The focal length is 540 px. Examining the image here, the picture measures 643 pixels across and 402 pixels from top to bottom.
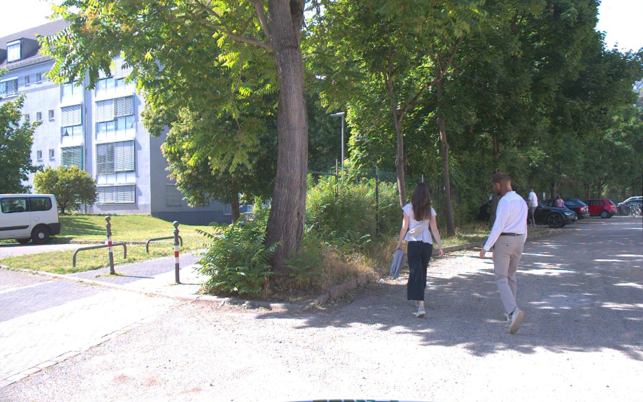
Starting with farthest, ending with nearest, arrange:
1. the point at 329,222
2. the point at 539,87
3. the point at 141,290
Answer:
1. the point at 539,87
2. the point at 329,222
3. the point at 141,290

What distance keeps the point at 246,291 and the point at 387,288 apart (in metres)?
2.44

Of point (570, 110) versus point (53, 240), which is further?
point (53, 240)

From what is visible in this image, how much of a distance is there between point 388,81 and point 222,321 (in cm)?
865

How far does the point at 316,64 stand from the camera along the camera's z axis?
31.7 feet

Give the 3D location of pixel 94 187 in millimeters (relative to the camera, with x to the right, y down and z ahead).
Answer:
(-16108, -684, 37471)

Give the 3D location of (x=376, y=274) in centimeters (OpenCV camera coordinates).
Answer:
(89, 133, 975)

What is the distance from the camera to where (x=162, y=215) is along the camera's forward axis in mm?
38706

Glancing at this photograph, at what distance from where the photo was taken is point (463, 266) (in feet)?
38.0

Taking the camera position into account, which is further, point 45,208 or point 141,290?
point 45,208

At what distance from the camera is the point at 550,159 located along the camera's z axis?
36.6 metres

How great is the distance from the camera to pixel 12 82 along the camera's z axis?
47143mm

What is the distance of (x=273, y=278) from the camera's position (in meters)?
8.07

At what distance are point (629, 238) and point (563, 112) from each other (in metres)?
4.97

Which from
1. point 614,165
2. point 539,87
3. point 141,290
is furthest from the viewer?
point 614,165

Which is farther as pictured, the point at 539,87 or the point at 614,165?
the point at 614,165

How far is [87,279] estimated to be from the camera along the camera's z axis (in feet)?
33.3

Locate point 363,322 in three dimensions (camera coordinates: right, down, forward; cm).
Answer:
(45, 146, 664)

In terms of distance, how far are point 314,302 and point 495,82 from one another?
1176cm

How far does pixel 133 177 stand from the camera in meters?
39.1

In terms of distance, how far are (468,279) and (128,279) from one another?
6.20 m

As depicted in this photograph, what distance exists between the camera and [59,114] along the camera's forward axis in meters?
43.5

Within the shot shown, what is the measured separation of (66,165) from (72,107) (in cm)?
455
